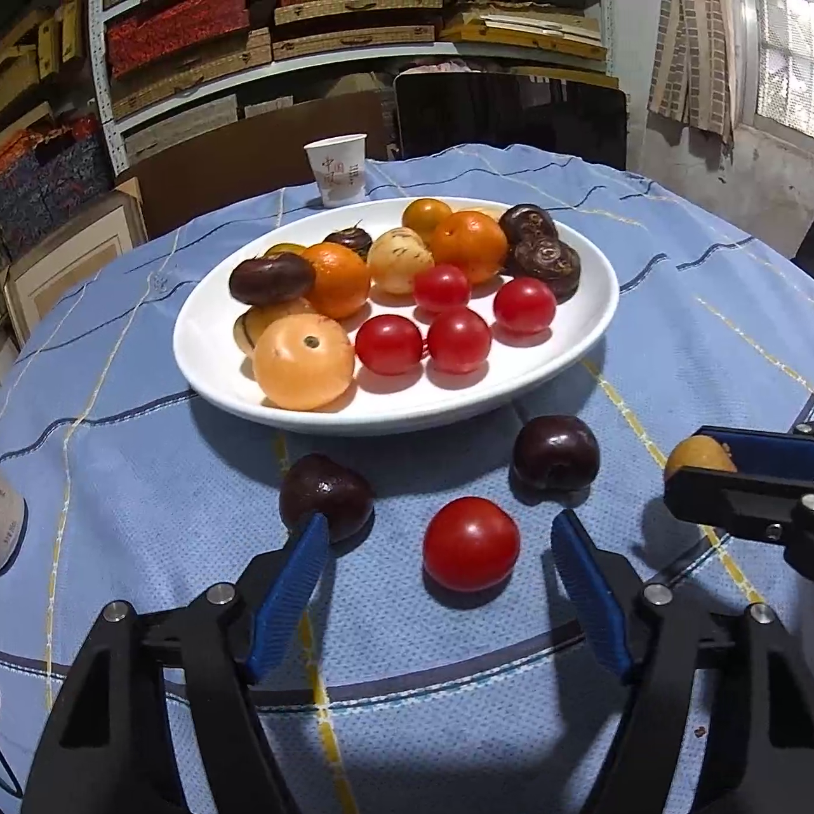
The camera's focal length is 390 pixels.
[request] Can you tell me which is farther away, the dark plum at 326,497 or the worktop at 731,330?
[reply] The worktop.
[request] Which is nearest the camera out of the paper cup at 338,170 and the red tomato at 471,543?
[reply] The red tomato.
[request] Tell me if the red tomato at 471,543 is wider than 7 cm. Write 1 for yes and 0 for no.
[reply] 0
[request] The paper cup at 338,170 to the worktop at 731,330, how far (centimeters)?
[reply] 41.8 cm.
